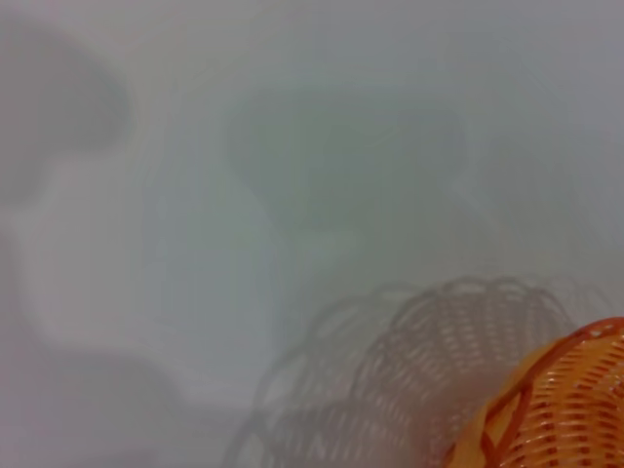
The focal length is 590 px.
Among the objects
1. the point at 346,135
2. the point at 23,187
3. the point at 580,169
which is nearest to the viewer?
the point at 23,187

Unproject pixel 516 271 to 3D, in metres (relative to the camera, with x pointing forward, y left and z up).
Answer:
(0.270, -0.095, -0.016)

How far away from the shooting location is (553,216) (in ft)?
0.96

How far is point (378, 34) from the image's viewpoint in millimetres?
234

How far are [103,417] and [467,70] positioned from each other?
0.676ft

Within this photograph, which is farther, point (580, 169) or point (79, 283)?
point (580, 169)

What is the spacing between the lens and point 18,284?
0.15m

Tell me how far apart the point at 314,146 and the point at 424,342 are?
0.09 metres

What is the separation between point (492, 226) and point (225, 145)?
0.442 ft

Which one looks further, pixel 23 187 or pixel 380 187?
pixel 380 187

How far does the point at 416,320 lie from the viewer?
9.02 inches

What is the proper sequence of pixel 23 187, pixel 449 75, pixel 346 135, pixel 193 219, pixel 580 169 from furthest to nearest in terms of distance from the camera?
pixel 580 169, pixel 449 75, pixel 346 135, pixel 193 219, pixel 23 187

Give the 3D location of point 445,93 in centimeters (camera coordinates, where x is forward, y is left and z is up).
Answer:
(25.5, -6.0, 6.1)

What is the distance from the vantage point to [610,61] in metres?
0.35

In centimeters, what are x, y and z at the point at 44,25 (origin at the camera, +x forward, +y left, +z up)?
(15.8, 6.9, 5.5)

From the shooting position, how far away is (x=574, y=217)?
12.03 inches

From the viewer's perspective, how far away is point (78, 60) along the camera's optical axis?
0.531 ft

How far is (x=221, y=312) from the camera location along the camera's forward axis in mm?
178

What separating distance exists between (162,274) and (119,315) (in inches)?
0.65

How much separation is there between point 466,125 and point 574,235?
9.2 centimetres

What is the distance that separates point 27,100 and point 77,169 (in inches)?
0.80

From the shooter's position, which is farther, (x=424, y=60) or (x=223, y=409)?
(x=424, y=60)

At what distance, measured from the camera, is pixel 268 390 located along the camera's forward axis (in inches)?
7.28
